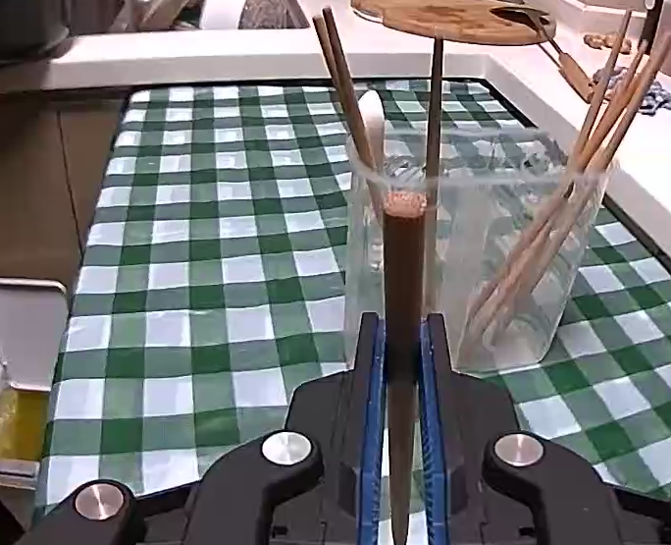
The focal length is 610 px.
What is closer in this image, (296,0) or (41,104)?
(41,104)

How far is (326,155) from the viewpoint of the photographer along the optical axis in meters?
0.628

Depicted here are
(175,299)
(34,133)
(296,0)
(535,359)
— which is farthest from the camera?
(296,0)

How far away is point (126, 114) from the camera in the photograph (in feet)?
2.257

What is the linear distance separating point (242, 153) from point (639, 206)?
0.403 metres

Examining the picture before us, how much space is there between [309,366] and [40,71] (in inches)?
21.89

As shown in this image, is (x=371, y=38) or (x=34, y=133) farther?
(x=371, y=38)

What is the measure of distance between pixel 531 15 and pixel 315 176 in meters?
0.511

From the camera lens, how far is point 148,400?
362 mm

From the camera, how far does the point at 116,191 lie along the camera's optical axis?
0.547 meters

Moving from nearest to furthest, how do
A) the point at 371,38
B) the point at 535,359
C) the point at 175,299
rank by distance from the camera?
the point at 535,359 < the point at 175,299 < the point at 371,38

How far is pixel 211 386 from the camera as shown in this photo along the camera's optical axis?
0.375 meters

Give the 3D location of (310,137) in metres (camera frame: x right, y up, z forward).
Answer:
(-0.029, 0.148, 0.658)

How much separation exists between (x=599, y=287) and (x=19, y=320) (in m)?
0.841

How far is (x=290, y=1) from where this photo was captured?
3.164 feet

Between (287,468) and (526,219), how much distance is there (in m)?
0.268

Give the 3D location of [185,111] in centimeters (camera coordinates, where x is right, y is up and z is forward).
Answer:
(-18.4, 18.9, 69.6)

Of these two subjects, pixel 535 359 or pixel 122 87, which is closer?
pixel 535 359

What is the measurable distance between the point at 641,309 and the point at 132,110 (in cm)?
59.7

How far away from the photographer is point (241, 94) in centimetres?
74.0

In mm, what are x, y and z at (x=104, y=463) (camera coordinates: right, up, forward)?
(-134, -113, 320)

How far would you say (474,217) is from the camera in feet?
1.026

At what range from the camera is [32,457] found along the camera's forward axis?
83.1 cm
